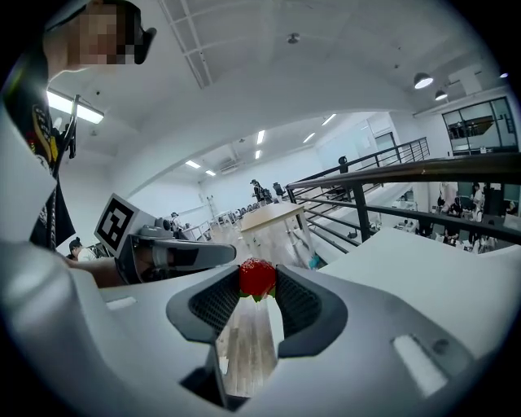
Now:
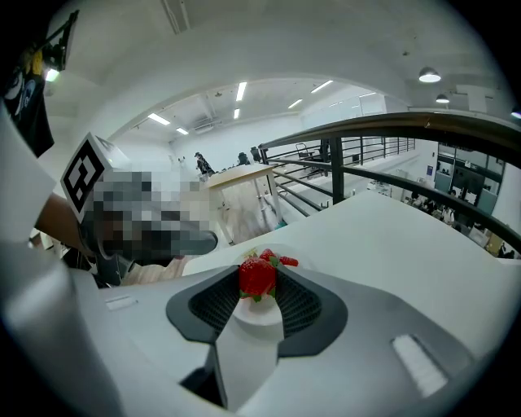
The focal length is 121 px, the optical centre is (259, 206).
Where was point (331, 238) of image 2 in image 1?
[363, 266]
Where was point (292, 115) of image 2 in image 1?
[308, 148]
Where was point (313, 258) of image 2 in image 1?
[353, 280]
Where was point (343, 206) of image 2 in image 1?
[368, 243]
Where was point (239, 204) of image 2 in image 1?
[269, 239]
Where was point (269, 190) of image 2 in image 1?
[298, 226]
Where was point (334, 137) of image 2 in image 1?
[355, 183]
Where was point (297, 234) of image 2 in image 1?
[341, 267]
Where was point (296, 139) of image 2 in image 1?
[323, 184]
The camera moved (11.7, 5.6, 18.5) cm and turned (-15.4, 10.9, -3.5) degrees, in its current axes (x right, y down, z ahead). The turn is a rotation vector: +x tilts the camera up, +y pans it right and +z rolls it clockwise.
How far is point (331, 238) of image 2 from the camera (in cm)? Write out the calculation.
Match in image 1: (363, 266)
Lens distortion: too large to triangulate
Depth ≈ 23.4 cm
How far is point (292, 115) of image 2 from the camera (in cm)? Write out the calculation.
Match in image 1: (308, 148)
Lens distortion: too large to triangulate
Depth ≈ 544.8 cm
